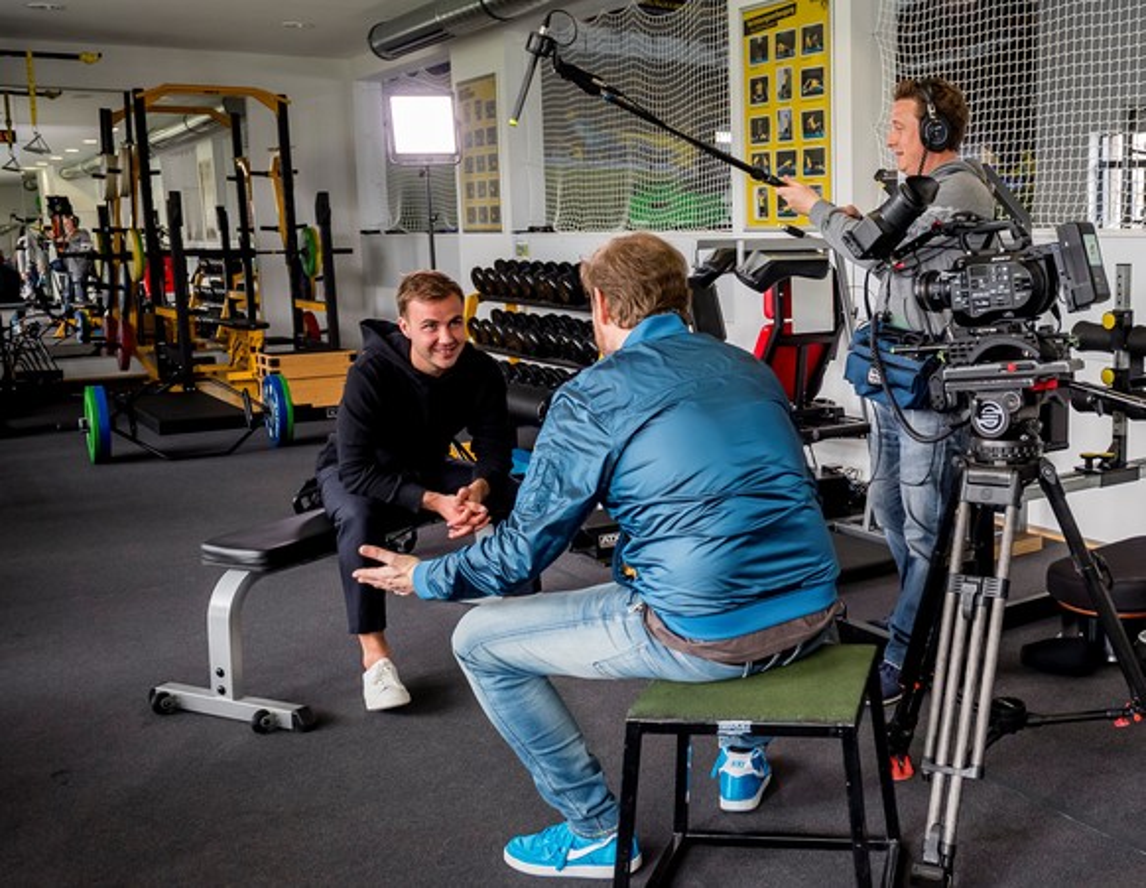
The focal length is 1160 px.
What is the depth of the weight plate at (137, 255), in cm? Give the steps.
Opposite edges: (133, 228), (140, 282)
True size parallel to the image plane ~ 35.7 cm
Apparent size = sqrt((140 - 133)**2 + (282 - 228)**2) = 54 px
Distance from the camera = focal length * true size / apparent size = 1160 * 35.7 / 54 = 766.9 cm
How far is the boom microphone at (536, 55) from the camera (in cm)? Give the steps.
Opposite edges: (549, 25), (508, 120)
True size parallel to the image plane ~ 27.1 cm
Apparent size = sqrt((549 - 508)**2 + (120 - 25)**2) = 103 px
Distance from the camera = focal length * true size / apparent size = 1160 * 27.1 / 103 = 305.2 cm
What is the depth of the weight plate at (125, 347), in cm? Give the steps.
Opposite edges: (126, 318), (126, 370)
True size parallel to the image plane ~ 35.7 cm
Apparent size = 370 - 318 = 52 px
Distance from the camera = focal length * true size / apparent size = 1160 * 35.7 / 52 = 796.4 cm
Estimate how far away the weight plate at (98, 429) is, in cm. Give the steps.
Opposite edges: (97, 384), (96, 464)
True size parallel to the image plane ~ 39.8 cm
Apparent size = sqrt((97 - 96)**2 + (464 - 384)**2) = 80 px
Distance from the camera = focal length * true size / apparent size = 1160 * 39.8 / 80 = 577.1 cm
